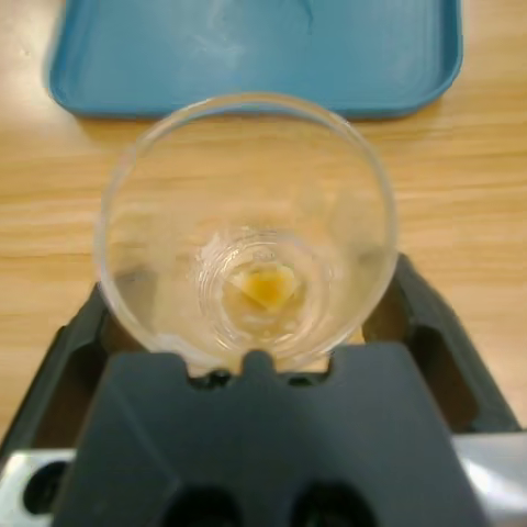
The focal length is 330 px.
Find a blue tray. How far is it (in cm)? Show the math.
Location: (130, 57)
Endpoints: (53, 58), (461, 58)
Size in pixels = 461 - 53 = 408 px
True size ≈ 24.3 cm
Depth = focal length × true size / size in pixels = 330 × 24.3 / 408 = 19.7 cm
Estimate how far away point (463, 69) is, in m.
0.172
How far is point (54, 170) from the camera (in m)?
0.201
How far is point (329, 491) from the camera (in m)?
0.041
